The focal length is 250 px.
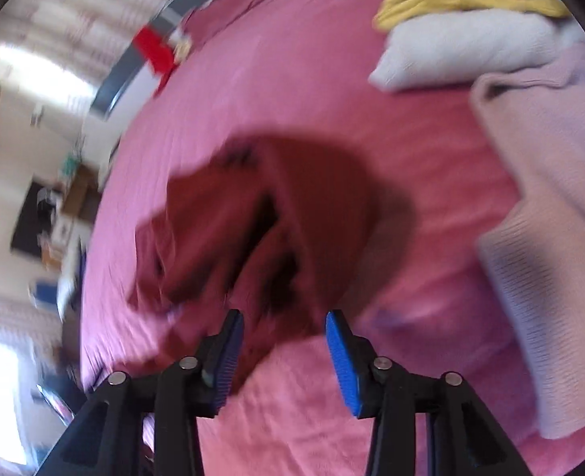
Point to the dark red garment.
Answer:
[265,226]

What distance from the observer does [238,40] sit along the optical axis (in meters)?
0.530

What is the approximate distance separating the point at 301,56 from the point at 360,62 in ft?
0.373

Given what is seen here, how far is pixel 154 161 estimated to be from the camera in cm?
51.5

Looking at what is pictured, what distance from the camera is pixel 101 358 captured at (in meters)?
0.431

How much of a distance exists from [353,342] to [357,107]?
0.180 meters

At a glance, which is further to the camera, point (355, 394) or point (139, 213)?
point (139, 213)

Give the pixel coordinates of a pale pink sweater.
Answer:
(549, 219)

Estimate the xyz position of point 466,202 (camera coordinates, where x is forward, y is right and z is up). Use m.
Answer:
(0.114, 0.099, 0.022)

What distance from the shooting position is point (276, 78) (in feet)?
0.919

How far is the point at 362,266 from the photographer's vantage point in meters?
0.147

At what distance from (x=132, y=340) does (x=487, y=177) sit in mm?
478

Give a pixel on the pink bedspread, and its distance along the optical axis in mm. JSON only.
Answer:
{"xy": [329, 431], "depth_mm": 120}

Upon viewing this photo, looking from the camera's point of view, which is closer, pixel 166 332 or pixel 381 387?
pixel 381 387

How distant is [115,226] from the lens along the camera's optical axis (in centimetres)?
61.0

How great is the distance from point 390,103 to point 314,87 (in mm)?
97

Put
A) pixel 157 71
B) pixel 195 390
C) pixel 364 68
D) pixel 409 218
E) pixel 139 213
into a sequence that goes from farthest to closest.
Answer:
pixel 157 71 → pixel 139 213 → pixel 364 68 → pixel 409 218 → pixel 195 390

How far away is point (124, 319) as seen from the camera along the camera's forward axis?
35.9 centimetres

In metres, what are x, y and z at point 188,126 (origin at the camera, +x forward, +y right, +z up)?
(0.429, -0.205, 0.226)

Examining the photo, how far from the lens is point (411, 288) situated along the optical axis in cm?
12.3
